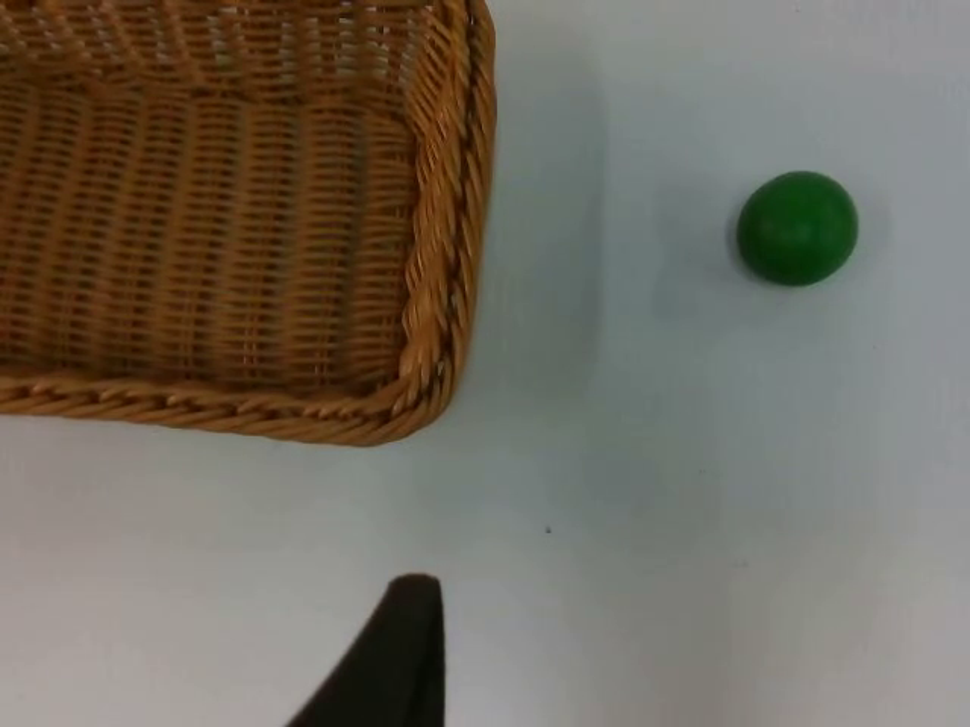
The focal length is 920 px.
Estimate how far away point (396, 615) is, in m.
0.10
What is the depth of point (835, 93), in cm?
39.9
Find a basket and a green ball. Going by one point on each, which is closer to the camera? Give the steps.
Basket: pixel (440, 324), depth: about 30.8 cm
Green ball: pixel (797, 229), depth: about 34.1 cm
Depths: 30.8 < 34.1
Answer: basket
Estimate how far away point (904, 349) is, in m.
0.36
